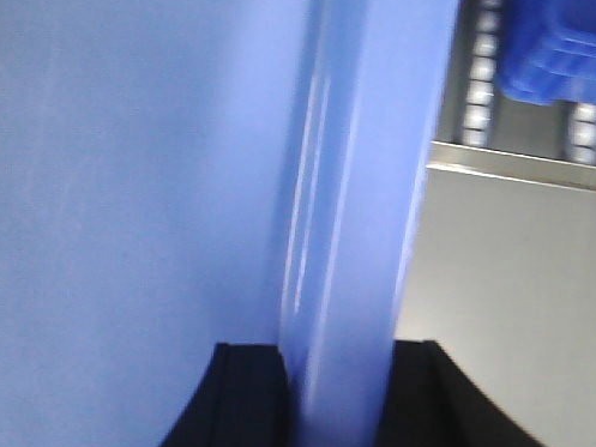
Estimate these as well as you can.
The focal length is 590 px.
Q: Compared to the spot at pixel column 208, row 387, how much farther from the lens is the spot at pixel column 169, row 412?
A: 74 millimetres
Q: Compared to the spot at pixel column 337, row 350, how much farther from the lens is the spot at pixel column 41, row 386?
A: 74 millimetres
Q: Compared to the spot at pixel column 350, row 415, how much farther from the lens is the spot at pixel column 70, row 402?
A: 75 millimetres
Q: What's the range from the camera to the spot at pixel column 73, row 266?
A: 169 millimetres
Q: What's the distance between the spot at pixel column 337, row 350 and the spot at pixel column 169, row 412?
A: 90 millimetres
